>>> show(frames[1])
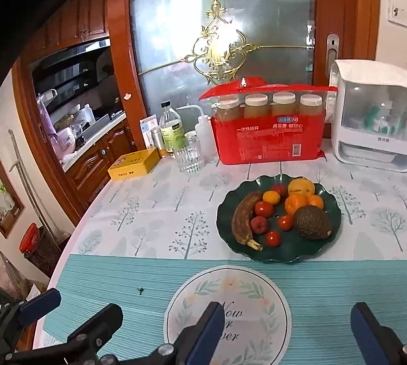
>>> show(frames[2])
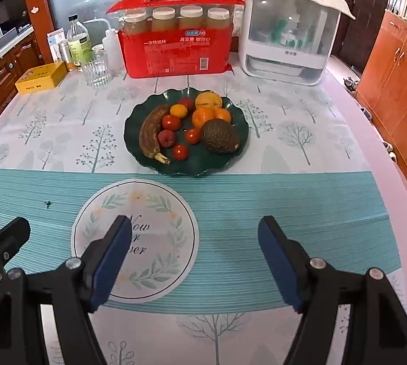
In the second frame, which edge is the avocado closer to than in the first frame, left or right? left
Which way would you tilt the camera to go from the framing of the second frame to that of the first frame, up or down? up
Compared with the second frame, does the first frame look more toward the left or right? left
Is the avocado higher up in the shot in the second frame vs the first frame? yes
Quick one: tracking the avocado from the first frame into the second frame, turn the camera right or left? left
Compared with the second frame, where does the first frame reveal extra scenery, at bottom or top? top
